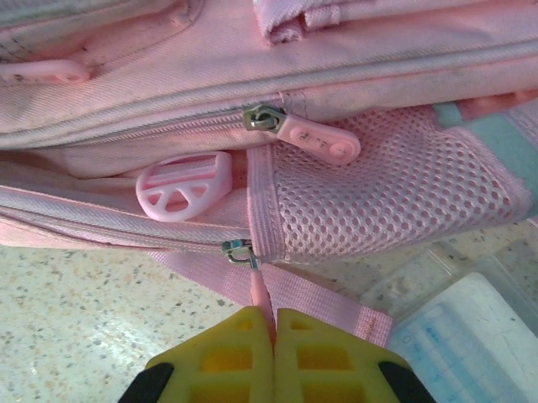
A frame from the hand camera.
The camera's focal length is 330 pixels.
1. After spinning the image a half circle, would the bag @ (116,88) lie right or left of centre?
right
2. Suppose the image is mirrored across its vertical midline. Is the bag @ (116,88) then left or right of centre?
right
